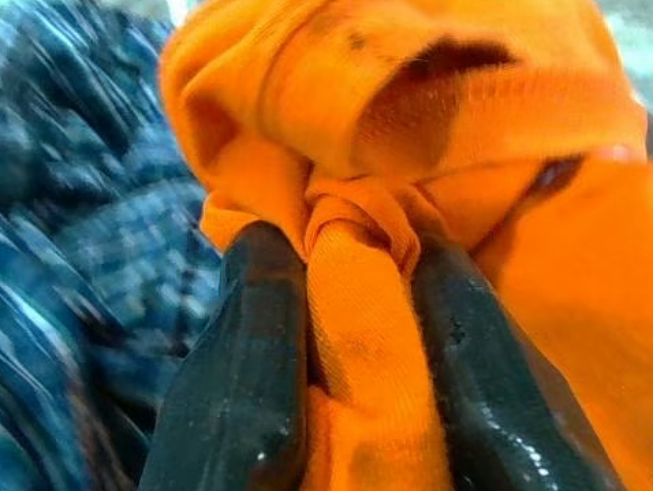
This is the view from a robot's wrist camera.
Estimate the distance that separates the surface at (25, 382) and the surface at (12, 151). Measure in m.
About 0.10 metres.
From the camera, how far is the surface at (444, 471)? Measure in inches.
About 2 inches.
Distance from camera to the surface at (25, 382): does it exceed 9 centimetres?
Yes.
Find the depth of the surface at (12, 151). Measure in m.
About 0.20 metres.
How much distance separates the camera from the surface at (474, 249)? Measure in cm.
About 10 centimetres.
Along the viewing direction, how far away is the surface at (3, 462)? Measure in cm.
About 14 centimetres.
